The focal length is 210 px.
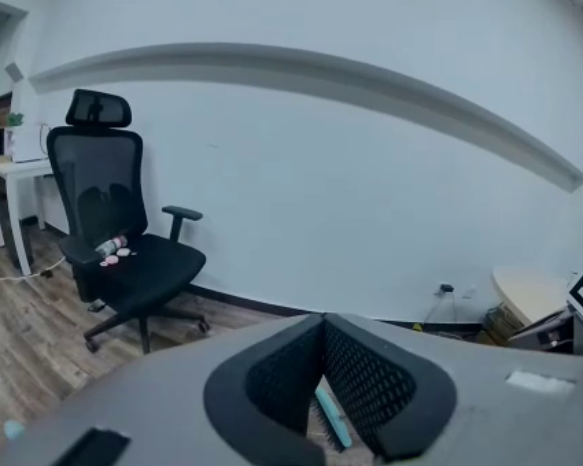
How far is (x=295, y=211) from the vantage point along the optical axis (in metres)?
1.112

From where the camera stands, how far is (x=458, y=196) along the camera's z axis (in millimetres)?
940

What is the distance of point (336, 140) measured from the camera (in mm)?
946

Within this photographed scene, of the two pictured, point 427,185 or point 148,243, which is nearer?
point 427,185

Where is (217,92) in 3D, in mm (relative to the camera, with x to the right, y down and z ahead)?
(-415, -727, 942)

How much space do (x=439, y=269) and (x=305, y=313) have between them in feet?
3.009

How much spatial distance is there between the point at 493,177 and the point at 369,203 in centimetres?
80.8

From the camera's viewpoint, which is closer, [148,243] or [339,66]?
[339,66]

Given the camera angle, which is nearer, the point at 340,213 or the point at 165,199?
the point at 340,213

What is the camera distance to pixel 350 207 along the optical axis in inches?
41.71

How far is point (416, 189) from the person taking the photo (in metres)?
0.969

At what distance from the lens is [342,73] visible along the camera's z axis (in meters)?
0.818

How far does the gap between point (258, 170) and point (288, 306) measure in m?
0.873

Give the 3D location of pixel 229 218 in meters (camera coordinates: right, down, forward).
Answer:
(-0.354, -0.079, 1.185)

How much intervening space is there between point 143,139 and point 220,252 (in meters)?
0.853

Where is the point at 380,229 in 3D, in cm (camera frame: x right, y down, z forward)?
(49.0, -1.3, 107.9)

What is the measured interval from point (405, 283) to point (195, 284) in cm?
138.6

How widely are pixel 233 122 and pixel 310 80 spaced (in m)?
0.449

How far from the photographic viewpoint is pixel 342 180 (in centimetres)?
101.3

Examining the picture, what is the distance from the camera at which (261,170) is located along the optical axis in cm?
105.8

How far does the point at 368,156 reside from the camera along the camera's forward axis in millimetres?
951
